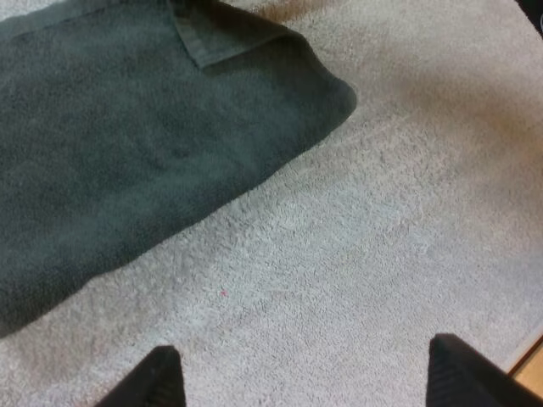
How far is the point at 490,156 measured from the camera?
0.46 meters

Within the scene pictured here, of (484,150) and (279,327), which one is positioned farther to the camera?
(484,150)

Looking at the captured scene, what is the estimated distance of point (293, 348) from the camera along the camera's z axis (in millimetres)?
322

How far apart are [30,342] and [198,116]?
17.1 centimetres

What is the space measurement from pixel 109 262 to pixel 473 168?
30.7 cm

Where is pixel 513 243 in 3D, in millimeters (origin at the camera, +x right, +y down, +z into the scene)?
(192, 26, 436)

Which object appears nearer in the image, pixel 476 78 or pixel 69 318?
pixel 69 318

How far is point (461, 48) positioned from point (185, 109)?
0.930ft

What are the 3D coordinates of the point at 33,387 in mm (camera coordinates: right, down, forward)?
(-125, 86, 258)

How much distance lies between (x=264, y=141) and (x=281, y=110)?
0.03m

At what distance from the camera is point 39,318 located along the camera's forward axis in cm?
26.8

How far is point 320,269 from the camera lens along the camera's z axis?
347mm

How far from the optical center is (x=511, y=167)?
46.4cm

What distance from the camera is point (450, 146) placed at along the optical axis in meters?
0.44

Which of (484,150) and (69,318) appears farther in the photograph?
(484,150)

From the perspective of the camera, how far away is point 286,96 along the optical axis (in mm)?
378

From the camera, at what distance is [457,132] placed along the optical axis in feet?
1.47

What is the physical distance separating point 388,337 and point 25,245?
0.762 feet

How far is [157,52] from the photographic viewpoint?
0.35m

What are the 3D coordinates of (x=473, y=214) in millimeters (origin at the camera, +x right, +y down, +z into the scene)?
(155, 2, 426)

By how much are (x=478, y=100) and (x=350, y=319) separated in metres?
0.25
